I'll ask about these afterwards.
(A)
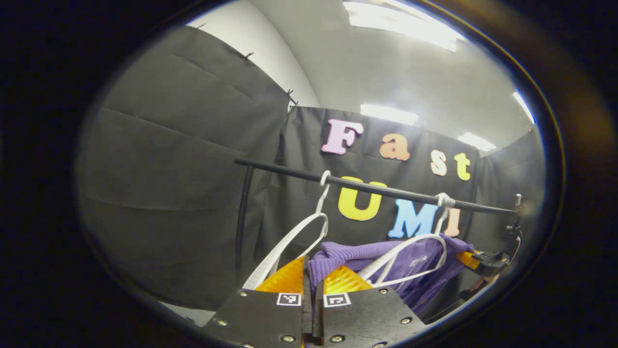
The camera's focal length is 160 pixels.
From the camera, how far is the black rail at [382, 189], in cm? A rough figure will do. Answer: 27
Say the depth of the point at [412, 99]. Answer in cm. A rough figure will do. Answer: 201
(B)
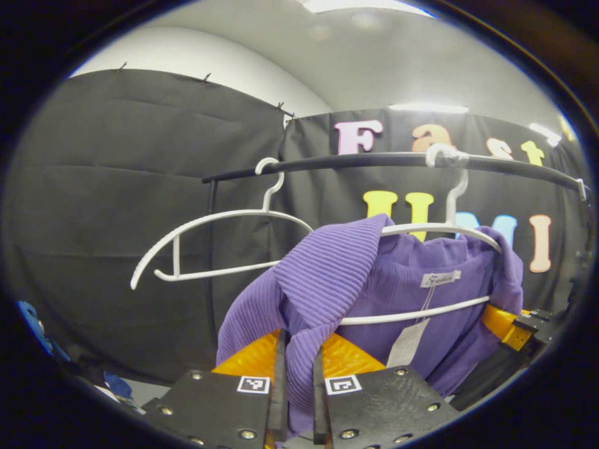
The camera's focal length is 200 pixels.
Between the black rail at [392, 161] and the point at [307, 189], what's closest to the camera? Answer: black rail at [392, 161]
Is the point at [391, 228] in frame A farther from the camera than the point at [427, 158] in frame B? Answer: yes
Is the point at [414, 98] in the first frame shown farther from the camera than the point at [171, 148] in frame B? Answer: yes
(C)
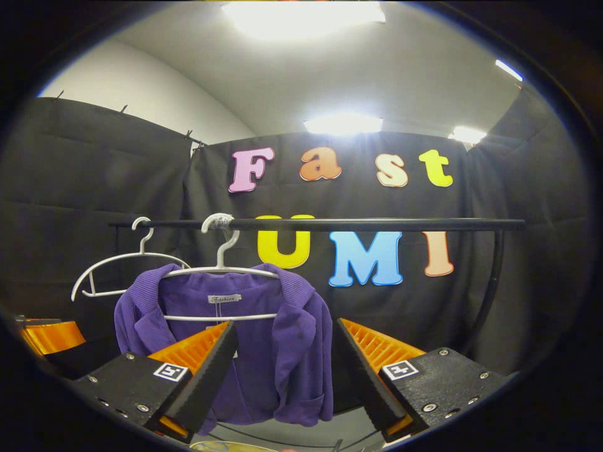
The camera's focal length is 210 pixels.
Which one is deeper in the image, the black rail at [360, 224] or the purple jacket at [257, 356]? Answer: purple jacket
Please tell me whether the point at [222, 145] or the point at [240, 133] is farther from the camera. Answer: point at [240, 133]
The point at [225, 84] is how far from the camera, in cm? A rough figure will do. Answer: 178
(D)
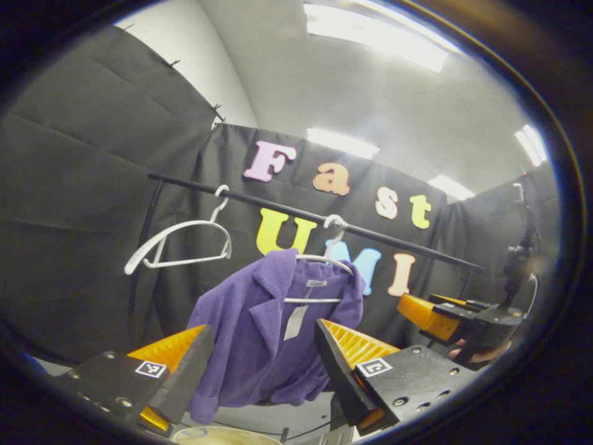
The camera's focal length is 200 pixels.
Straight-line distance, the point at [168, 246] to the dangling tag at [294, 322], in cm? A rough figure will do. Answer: 93
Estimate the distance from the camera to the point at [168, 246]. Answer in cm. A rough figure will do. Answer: 94
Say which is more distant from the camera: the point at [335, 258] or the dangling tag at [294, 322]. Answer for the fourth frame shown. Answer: point at [335, 258]
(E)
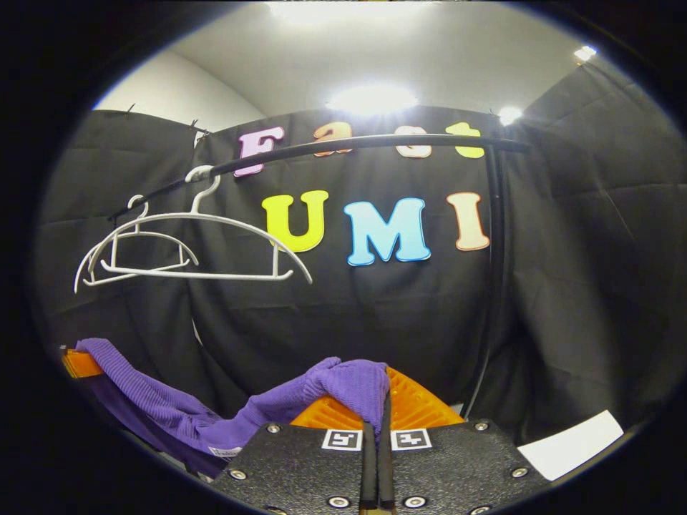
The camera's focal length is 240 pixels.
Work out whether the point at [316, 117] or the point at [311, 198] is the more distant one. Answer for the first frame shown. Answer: point at [316, 117]
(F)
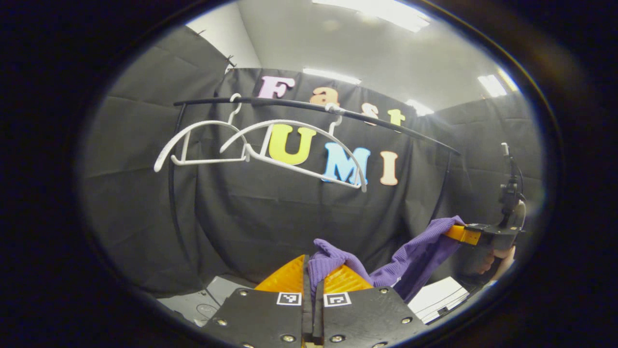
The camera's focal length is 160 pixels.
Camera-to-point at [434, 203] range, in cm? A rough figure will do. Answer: 82
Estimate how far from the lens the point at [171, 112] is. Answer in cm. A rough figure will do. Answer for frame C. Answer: 124
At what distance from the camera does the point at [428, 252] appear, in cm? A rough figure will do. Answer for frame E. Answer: 101
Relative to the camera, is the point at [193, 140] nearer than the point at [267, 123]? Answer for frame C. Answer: yes
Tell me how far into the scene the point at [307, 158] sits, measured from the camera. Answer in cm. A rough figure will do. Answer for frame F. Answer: 108
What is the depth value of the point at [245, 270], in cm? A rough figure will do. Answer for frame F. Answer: 94
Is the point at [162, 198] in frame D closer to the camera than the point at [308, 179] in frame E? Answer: yes
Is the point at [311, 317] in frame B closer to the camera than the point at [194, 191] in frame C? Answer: yes
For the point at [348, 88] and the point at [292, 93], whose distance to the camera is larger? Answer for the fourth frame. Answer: point at [292, 93]
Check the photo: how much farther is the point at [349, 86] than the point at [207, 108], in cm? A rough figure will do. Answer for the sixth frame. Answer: 27
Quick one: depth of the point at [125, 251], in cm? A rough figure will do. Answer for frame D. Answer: 69
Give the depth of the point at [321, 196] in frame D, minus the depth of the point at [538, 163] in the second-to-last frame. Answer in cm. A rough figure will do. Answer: 54
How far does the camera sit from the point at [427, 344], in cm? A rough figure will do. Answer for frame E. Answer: 98
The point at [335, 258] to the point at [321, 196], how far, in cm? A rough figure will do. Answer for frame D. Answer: 43
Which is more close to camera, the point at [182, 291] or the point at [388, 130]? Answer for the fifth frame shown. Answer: point at [182, 291]
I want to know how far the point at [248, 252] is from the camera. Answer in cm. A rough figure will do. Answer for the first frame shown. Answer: 86
